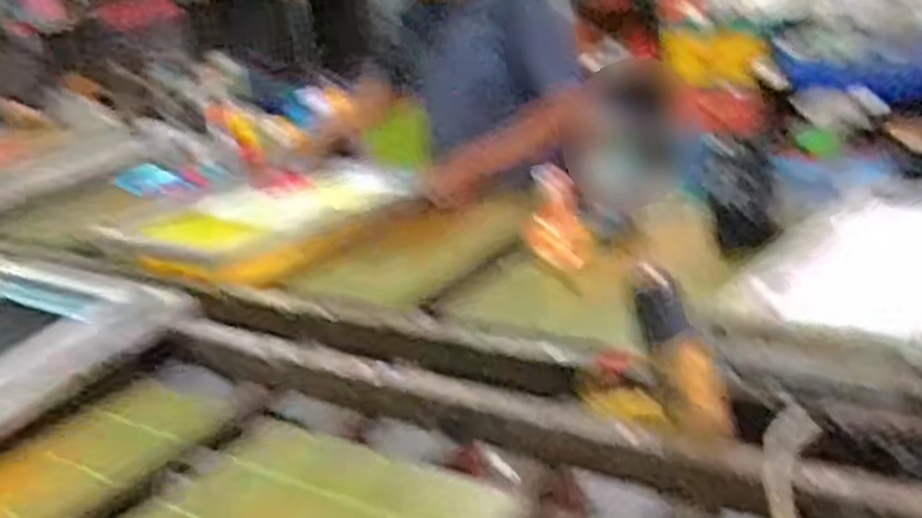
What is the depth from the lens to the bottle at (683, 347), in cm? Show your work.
Edges: (652, 264), (702, 438)
Real size across the line of sight ≈ 19.9 cm
Size in pixels = sqrt((702 - 652)^2 + (438 - 264)^2) = 181 px
Focal length ≈ 940 px
Distance = focal length * real size / size in pixels = 940 * 19.9 / 181 = 103.3 cm
